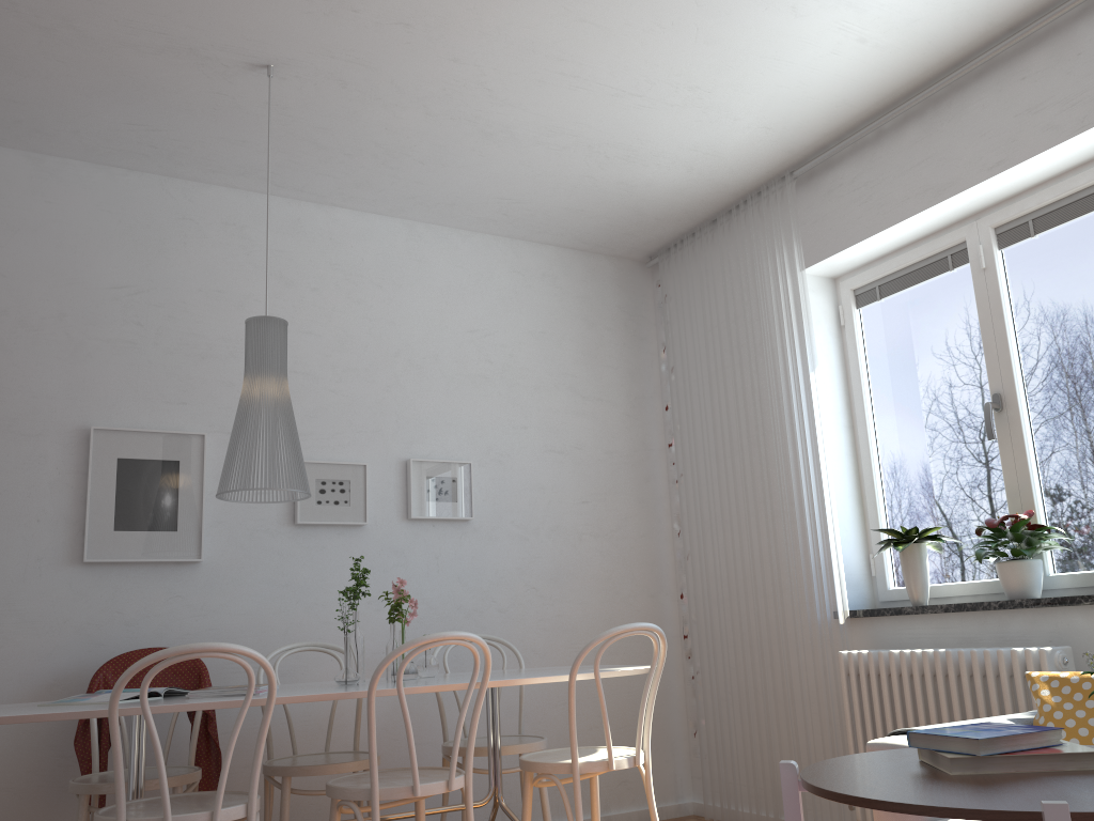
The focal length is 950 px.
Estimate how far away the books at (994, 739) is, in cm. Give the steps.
Endpoints: (907, 742), (1064, 733)
Real size ≈ 23.4 cm
Size in pixels = √((1064 - 907)² + (742 - 733)²) = 157 px
Distance from the camera = focal length · real size / size in pixels = 950 · 23.4 / 157 = 141.6 cm
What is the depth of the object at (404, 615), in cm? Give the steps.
Endpoints: (403, 578), (403, 644)
Real size ≈ 22.8 cm
Size in pixels = 644 - 578 = 66 px
Distance from the camera = focal length · real size / size in pixels = 950 · 22.8 / 66 = 328.2 cm
